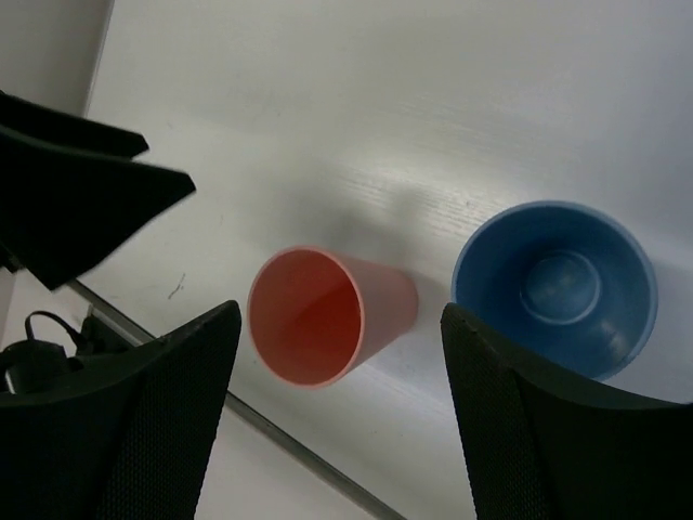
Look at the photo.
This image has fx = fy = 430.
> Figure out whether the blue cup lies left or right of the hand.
right
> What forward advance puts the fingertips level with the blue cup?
about 4.2 inches
